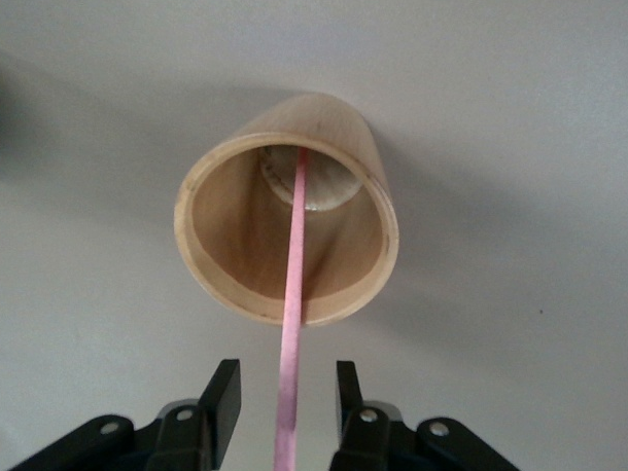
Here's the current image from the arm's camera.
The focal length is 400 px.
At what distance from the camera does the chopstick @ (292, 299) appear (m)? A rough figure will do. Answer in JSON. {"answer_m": 0.17}
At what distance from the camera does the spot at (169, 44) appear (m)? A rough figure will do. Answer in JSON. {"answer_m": 0.24}
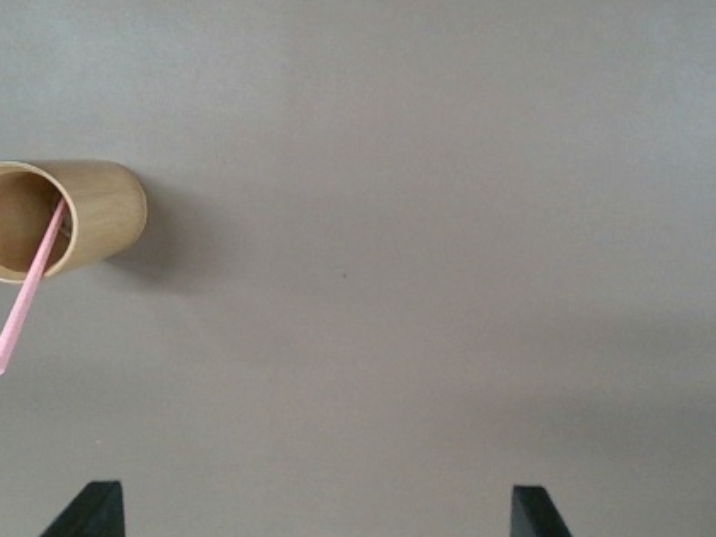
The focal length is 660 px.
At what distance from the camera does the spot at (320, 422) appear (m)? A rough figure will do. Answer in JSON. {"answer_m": 0.57}
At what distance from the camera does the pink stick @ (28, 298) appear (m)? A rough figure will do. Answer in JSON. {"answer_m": 0.40}
